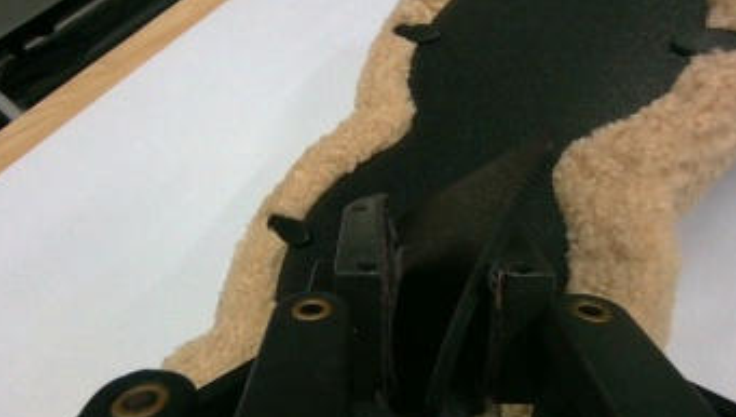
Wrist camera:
does pixel 478,145 exceed 300 mm in distance from the camera
=> no
Pixel 48,27 — depth? Answer in millimeters.
=> 1696 mm
depth from camera for pixel 603,74
Answer in millimeters.
=> 126 mm
I want to know how far pixel 173,16 is from the camera. Answer in millimeters.
=> 401 mm
Work out which of pixel 212,178 and pixel 516,87 is closer to the camera.
=> pixel 516,87
How far into the scene is pixel 428,137, counting from the camera? Answer in millimeters.
=> 149 mm
